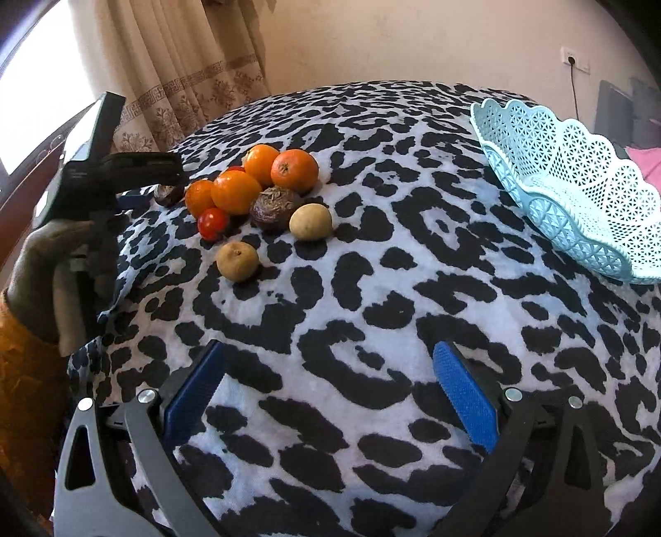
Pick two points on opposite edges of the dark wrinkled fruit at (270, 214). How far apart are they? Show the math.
True size: about 3.5 cm
Endpoints: (262, 229), (286, 188)
Apparent size = sqrt((286 - 262)^2 + (229 - 188)^2) = 48 px
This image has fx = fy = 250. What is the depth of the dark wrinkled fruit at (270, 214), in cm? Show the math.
Distance = focal length * true size / apparent size = 250 * 3.5 / 48 = 18.2 cm
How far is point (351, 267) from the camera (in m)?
0.15
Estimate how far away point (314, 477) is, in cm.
8.1
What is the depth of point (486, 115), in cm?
15.5
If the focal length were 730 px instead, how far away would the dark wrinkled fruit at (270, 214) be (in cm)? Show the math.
Distance = focal length * true size / apparent size = 730 * 3.5 / 48 = 53.2 cm
